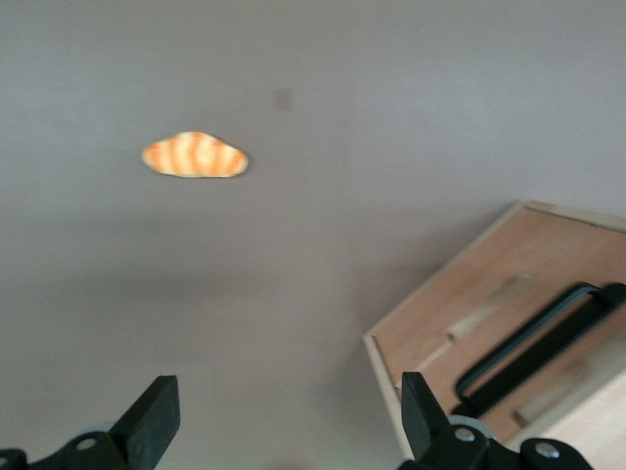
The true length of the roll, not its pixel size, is 0.147 meters.
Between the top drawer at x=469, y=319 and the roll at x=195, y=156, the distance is 0.423 meters.
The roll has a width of 0.065 meters.
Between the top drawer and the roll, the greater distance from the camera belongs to the roll.
